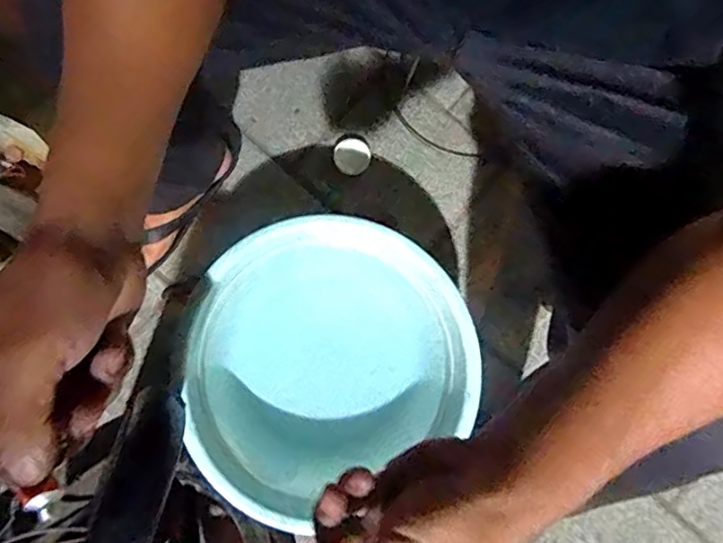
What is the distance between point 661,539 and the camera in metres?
0.865

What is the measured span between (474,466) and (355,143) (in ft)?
2.120

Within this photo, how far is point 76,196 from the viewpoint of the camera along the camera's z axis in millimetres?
289

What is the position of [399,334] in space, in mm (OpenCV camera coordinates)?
(55, 91, 867)

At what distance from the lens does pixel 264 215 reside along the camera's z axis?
857 mm

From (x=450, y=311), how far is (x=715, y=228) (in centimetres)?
40.0

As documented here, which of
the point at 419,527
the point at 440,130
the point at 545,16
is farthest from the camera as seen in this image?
the point at 440,130

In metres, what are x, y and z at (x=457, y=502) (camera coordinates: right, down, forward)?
(0.051, 0.122, 0.320)

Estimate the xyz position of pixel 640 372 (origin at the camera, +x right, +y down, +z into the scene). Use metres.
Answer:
(0.159, 0.056, 0.343)

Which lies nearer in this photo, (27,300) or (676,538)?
(27,300)

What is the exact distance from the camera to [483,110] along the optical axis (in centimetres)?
91.8

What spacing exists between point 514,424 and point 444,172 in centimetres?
60.8

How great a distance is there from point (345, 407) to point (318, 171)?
35.7 cm

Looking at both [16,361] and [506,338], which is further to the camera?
[506,338]

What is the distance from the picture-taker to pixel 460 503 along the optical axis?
31.9cm

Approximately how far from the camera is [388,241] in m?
0.753

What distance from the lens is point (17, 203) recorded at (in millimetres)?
845

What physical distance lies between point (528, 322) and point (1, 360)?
757mm

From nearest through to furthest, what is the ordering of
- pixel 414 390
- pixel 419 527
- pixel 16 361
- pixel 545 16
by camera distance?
pixel 16 361
pixel 419 527
pixel 545 16
pixel 414 390

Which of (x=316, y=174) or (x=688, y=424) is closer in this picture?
(x=688, y=424)

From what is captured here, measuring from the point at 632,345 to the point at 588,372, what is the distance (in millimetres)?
29

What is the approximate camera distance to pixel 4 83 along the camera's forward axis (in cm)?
83.7

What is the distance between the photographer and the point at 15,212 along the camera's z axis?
84.5cm
